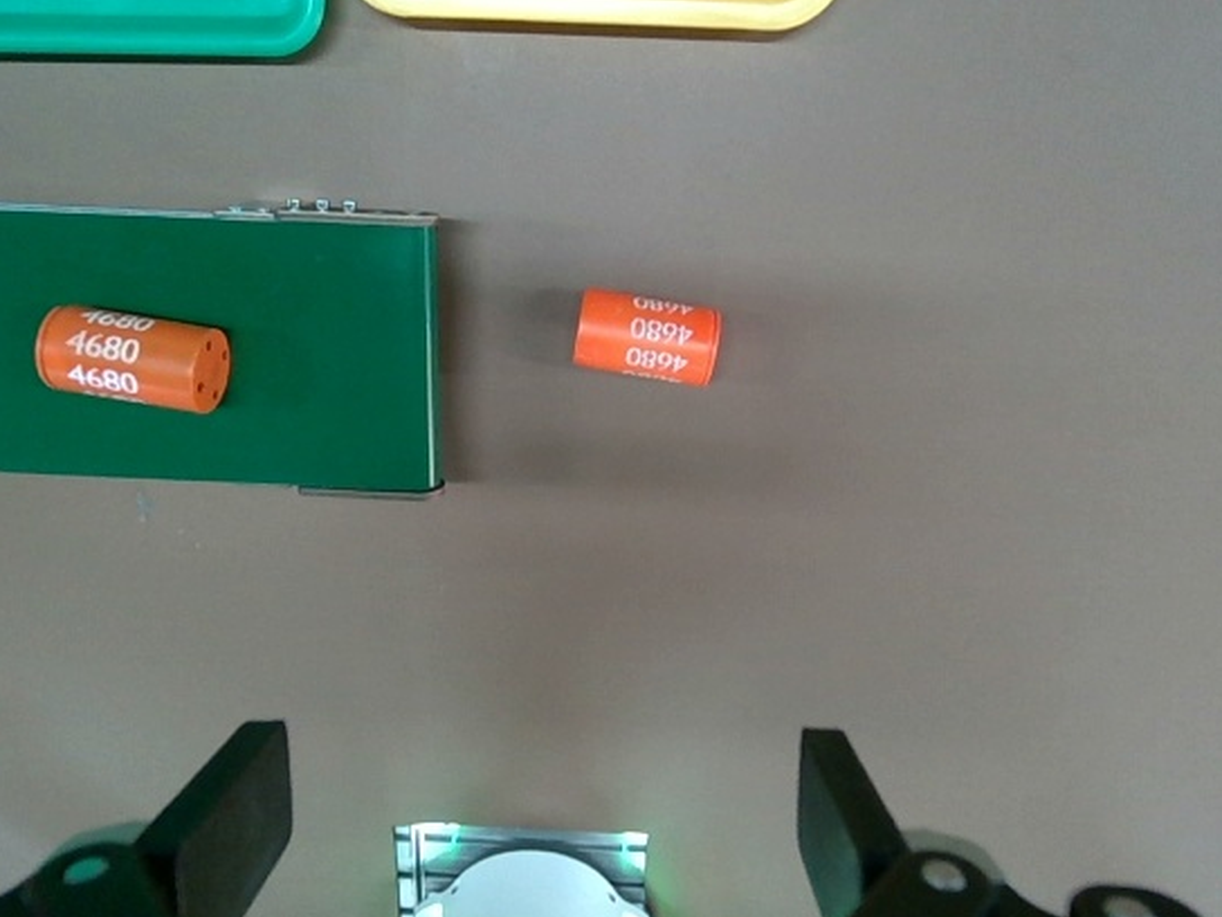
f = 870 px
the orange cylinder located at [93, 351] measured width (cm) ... 4.5
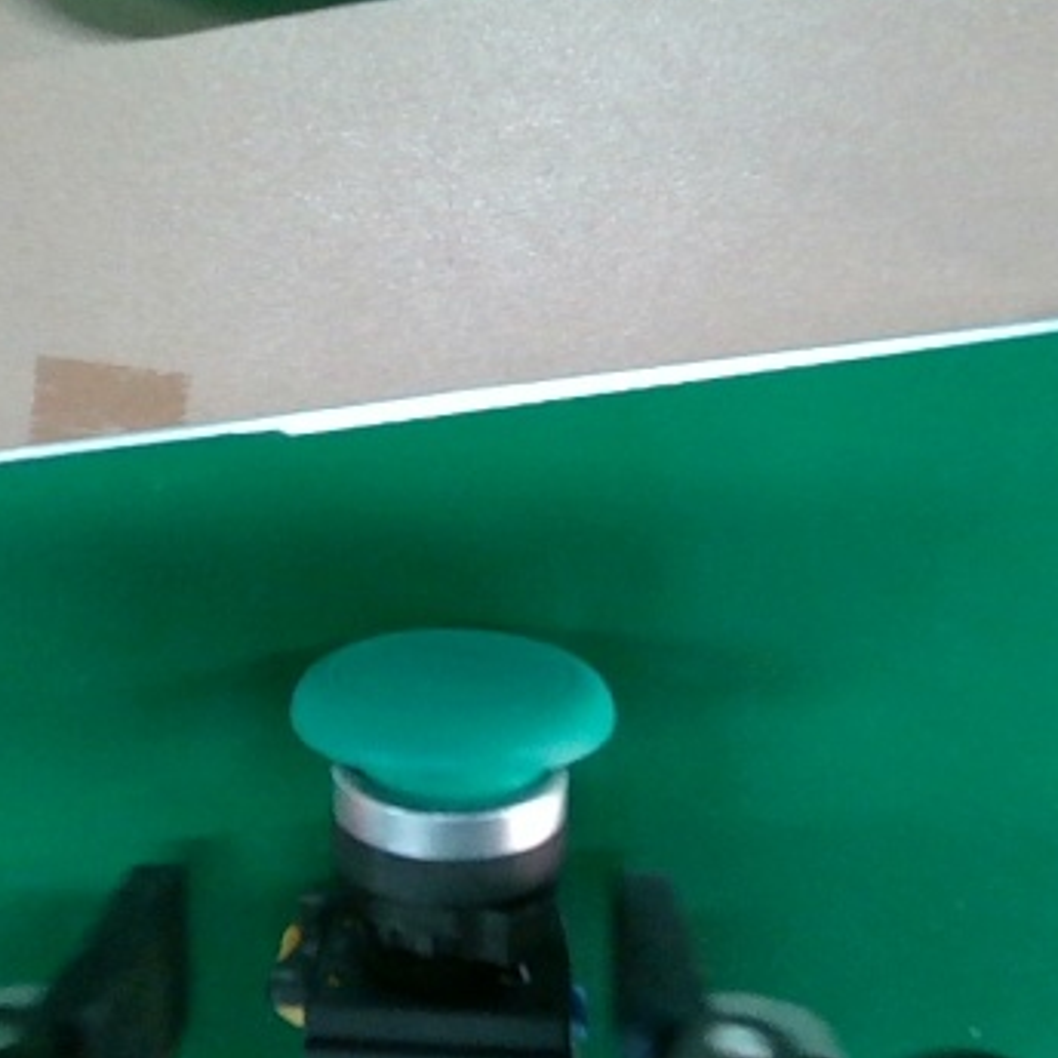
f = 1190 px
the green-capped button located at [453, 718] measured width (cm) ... 3.7
